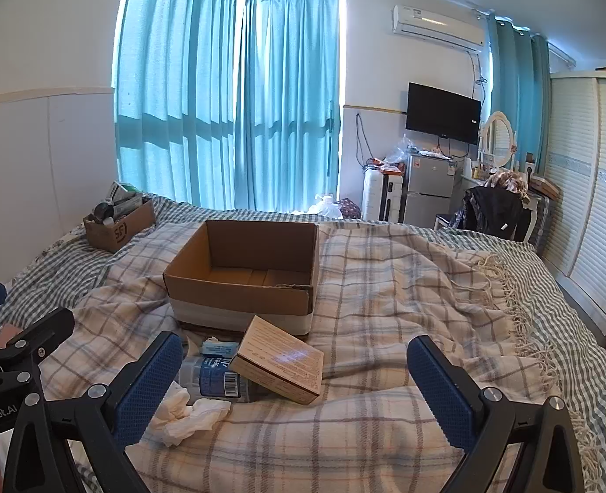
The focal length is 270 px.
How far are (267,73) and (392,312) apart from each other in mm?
2474

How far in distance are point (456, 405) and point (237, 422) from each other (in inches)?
9.64

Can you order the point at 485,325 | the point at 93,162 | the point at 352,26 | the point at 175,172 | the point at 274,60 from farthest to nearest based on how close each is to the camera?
the point at 274,60 > the point at 352,26 > the point at 175,172 > the point at 93,162 > the point at 485,325

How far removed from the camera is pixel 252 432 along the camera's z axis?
8.50 inches

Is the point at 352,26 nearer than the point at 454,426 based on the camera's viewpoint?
No

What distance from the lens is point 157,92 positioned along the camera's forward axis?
1.077 meters

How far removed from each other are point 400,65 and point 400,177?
108.1 cm

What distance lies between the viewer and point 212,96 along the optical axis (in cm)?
167.2

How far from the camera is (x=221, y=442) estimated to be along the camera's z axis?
0.663 feet

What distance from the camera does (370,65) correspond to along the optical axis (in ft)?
6.334

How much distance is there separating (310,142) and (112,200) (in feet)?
6.632

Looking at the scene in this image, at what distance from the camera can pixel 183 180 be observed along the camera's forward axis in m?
1.520

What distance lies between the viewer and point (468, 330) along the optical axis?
387 mm

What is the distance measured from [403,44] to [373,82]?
19.86 inches

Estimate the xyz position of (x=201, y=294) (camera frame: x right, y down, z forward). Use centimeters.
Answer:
(-14.0, 6.7, 35.3)

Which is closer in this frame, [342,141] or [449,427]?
[449,427]

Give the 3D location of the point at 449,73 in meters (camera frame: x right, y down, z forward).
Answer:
(1.332, -1.582, 1.815)

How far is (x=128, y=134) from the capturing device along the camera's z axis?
3.149 ft

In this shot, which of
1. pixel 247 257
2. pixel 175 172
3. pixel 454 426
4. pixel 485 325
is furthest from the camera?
pixel 175 172

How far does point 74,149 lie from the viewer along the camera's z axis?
62.2cm

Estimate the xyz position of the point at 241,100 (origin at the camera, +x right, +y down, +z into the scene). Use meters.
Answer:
(-0.558, -1.350, 2.187)

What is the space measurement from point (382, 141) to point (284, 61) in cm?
117.4

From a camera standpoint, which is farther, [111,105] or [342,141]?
[342,141]
